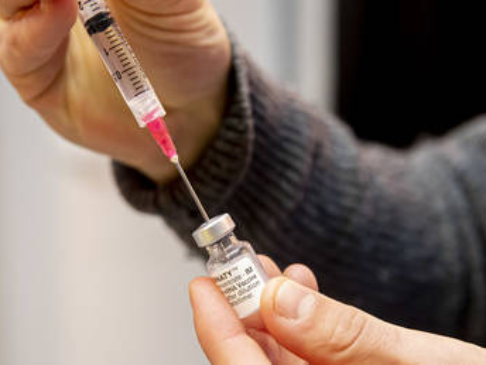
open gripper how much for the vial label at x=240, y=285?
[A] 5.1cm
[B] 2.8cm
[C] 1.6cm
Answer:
C
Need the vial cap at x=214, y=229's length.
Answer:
1.3cm
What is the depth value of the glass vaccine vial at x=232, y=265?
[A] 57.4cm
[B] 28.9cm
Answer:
B
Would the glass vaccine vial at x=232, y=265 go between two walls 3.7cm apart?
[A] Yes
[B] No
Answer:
A
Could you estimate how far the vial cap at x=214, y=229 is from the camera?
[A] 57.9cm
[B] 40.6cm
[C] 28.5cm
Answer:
C
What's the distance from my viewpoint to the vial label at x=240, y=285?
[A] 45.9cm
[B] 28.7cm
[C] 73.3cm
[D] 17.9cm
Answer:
B
